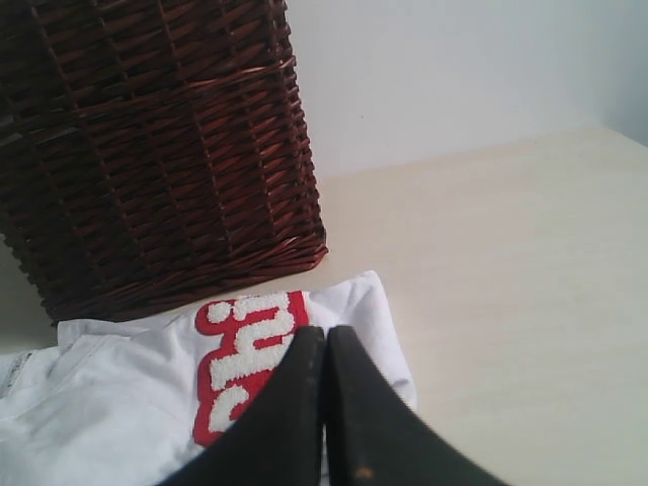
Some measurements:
What's the length of the vector from the surface at <256, 73> to the surface at <77, 21>?
About 5.2 inches
What's the length of the vector from the surface at <76, 107> to the surface at <632, 77>?
About 26.4 inches
What's the length of the vector from the surface at <536, 392> to the surface at <589, 279>?
About 5.6 inches
how far away is the surface at <632, 77> from the camera in this shot
About 26.3 inches
Camera distance of the surface at <190, 101>?
About 15.9 inches
